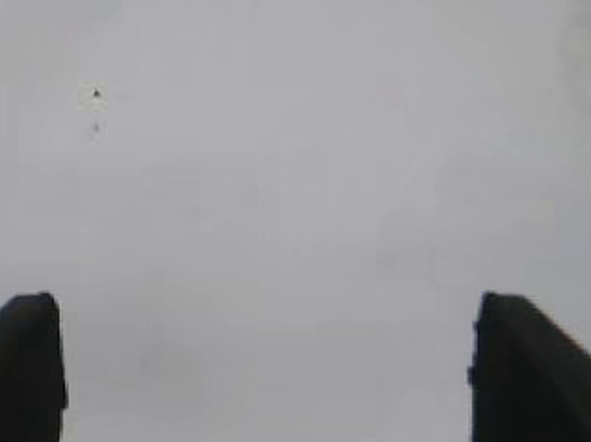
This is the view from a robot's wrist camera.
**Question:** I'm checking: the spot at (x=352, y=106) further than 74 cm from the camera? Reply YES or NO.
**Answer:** NO

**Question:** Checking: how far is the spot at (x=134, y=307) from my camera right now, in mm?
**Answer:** The estimated depth of the spot at (x=134, y=307) from the camera is 369 mm.

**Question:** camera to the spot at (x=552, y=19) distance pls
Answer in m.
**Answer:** The distance between the lens and the spot at (x=552, y=19) is 0.440 m.

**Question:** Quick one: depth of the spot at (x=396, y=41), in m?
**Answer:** The spot at (x=396, y=41) sits 0.433 m from the camera.

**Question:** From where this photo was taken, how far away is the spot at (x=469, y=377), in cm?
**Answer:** The estimated depth of the spot at (x=469, y=377) from the camera is 35.6 cm.

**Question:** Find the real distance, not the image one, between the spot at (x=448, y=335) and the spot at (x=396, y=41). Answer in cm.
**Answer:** The real-world distance between the spot at (x=448, y=335) and the spot at (x=396, y=41) is approximately 14.1 cm.

